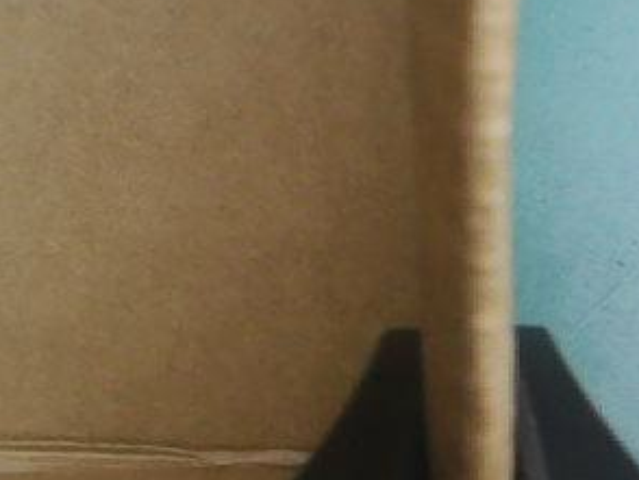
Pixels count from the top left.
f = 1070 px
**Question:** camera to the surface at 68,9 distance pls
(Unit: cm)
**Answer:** 16.4

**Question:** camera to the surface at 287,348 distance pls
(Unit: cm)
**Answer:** 17.9

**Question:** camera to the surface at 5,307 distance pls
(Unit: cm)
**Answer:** 18.5

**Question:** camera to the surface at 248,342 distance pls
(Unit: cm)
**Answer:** 18.0

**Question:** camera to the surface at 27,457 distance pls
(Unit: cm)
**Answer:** 19.4

